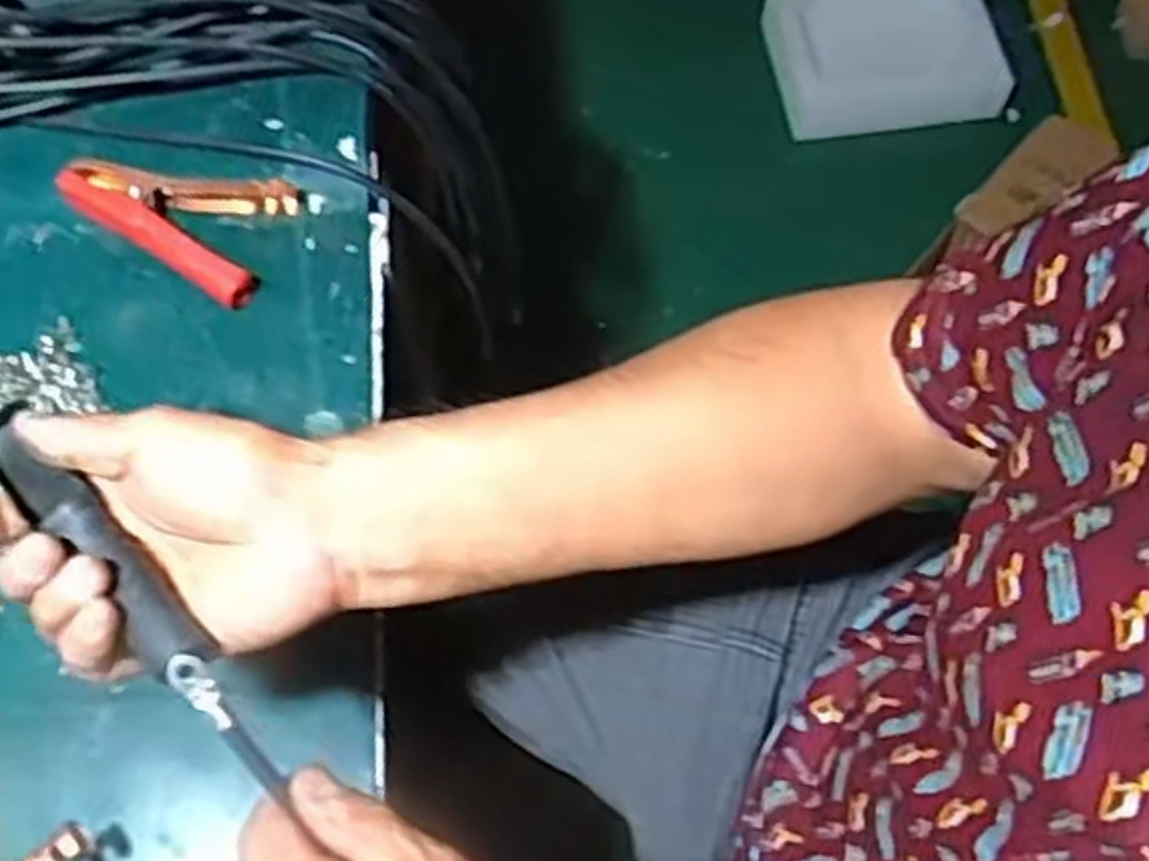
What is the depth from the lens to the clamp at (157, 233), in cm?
70.6
